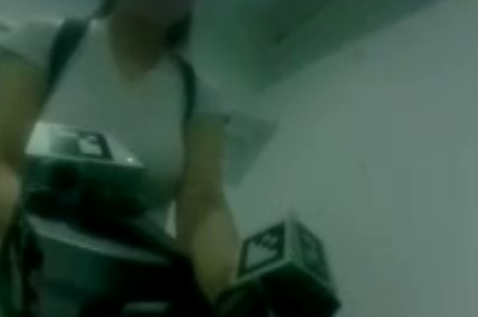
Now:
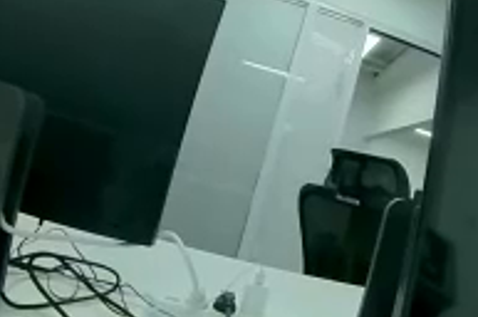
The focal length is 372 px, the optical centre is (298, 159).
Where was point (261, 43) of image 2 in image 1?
out of view
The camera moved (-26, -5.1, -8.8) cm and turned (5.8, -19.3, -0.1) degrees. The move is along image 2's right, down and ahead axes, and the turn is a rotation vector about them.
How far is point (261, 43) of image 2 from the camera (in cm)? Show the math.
Match in image 1: out of view, so can't triangulate
Depth ≈ 270.7 cm
